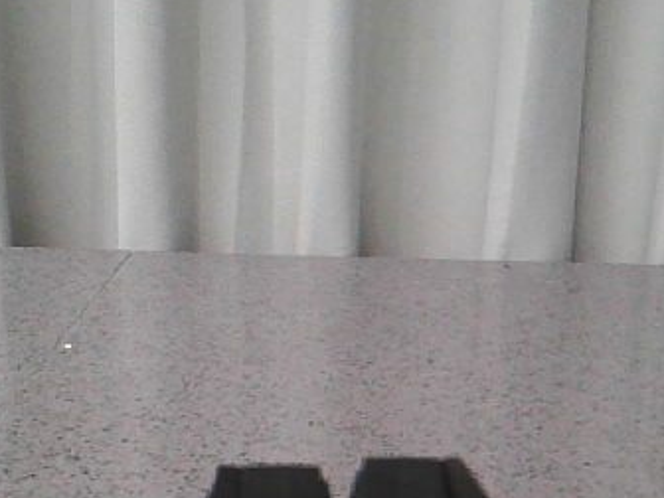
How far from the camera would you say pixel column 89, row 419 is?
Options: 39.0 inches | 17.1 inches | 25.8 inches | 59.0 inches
17.1 inches
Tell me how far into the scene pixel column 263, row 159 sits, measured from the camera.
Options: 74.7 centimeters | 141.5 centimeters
74.7 centimeters
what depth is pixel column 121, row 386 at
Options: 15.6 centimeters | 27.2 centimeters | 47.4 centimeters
47.4 centimeters
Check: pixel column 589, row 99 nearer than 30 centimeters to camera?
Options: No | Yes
No
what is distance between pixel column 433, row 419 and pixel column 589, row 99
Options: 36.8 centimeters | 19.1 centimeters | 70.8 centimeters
36.8 centimeters
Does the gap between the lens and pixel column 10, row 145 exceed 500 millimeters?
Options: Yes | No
Yes
